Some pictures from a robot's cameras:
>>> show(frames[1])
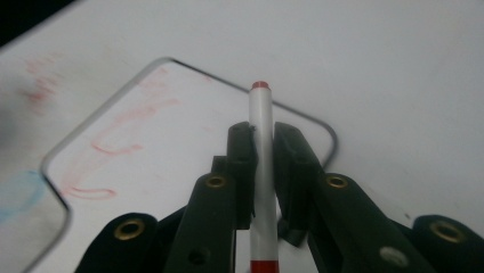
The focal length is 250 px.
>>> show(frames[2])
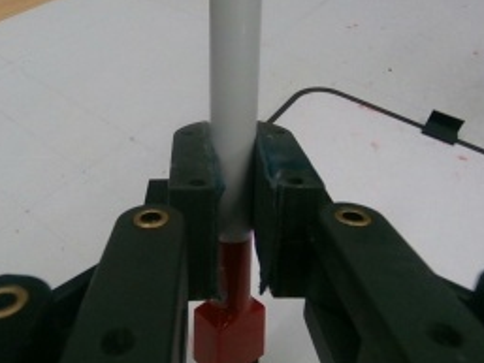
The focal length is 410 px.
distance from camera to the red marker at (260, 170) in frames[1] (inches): 4.0
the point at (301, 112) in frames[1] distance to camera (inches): 7.4
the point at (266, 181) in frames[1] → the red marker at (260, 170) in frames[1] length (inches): 0.2
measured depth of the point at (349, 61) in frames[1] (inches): 8.1
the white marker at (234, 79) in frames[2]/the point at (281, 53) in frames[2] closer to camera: white marker at (234, 79) in frames[2]
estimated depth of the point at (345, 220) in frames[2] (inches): 3.0
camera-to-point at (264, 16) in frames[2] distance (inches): 11.7
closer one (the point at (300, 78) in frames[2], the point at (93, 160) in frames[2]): point at (93, 160) in frames[2]
